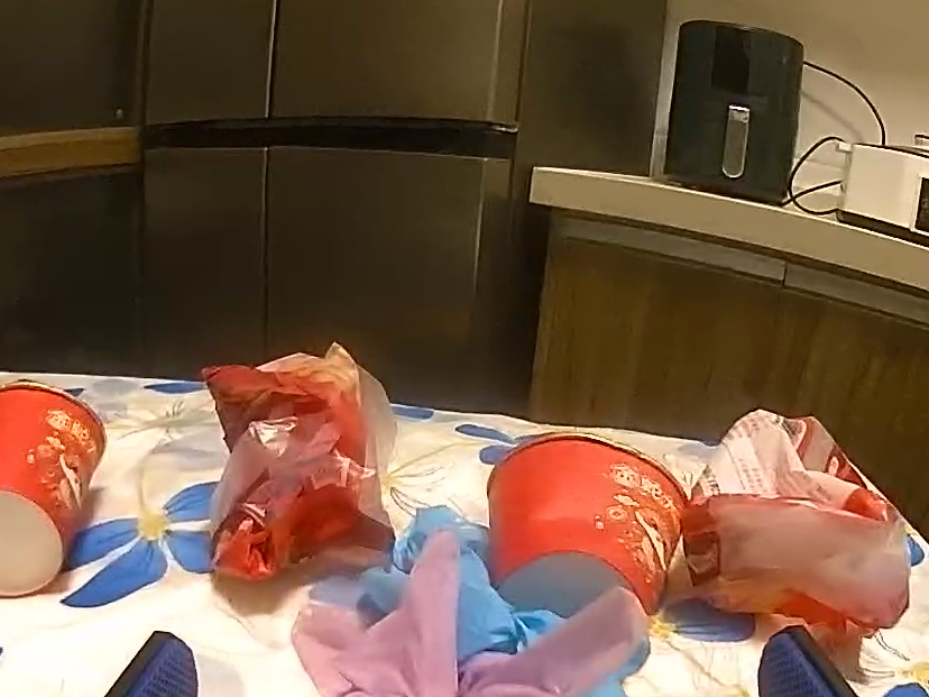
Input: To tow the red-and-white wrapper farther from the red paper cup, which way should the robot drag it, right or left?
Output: Right
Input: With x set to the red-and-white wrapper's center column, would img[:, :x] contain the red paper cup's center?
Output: Yes
